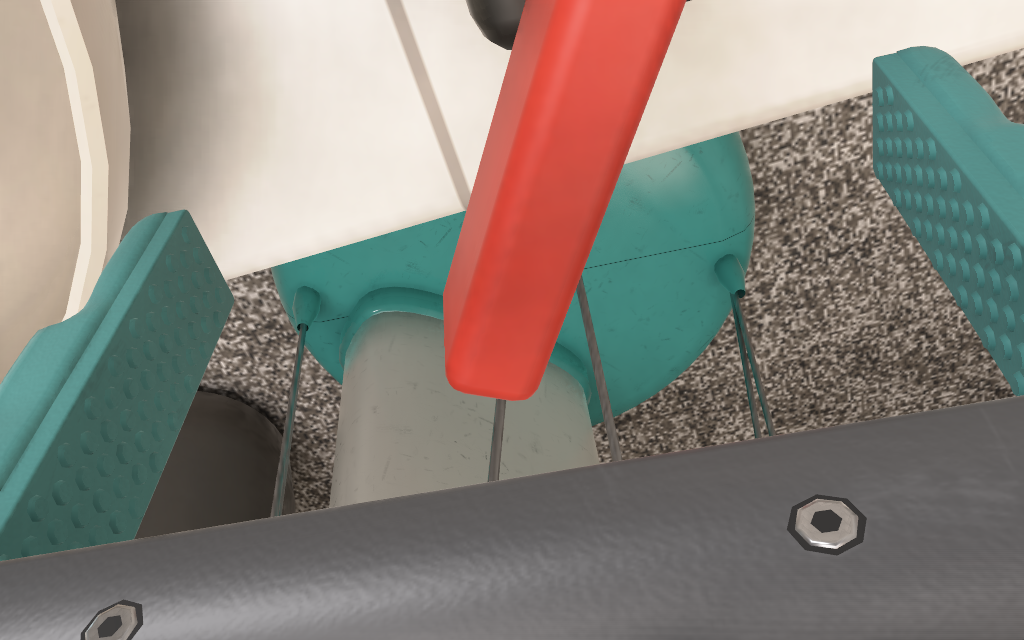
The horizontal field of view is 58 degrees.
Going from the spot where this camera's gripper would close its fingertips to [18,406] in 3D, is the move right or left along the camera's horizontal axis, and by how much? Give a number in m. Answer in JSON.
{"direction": "left", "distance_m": 0.065}

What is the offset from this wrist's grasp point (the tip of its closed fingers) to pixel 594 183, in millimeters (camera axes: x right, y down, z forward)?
(12, -2, 6)

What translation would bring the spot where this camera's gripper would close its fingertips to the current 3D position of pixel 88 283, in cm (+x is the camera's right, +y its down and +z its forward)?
(-10.8, 1.2, 7.8)

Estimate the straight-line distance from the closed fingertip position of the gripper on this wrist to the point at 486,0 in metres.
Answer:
0.045

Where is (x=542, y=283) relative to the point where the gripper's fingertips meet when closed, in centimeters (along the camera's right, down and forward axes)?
(0.4, 1.5, 1.7)

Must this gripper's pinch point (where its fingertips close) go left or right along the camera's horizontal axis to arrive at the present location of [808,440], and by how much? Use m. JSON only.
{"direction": "right", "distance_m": 0.019}

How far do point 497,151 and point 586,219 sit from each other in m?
0.022

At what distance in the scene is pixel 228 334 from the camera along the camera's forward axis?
1.241 m

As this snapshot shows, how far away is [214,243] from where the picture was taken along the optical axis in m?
0.307

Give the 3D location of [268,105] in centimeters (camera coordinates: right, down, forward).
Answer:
(-7.4, -6.5, 28.0)

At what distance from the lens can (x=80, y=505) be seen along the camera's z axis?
112mm

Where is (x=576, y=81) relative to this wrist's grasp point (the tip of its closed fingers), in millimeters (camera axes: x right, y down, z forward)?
(8, -16, -6)

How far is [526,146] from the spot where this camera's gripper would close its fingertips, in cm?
0.8

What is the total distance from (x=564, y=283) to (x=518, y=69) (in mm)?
39

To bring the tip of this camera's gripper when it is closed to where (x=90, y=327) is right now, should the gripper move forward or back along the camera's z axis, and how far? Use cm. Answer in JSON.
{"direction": "back", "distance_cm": 2.4}

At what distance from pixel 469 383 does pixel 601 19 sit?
0.075 meters

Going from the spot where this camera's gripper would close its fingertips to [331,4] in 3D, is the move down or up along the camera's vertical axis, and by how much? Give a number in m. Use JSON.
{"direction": "up", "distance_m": 0.069}

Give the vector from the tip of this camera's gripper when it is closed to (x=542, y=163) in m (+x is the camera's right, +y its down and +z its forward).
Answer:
(0.003, -0.005, 0.003)

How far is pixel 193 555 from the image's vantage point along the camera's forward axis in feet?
0.230

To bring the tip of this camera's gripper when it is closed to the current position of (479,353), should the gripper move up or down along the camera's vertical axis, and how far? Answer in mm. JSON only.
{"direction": "down", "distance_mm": 28}
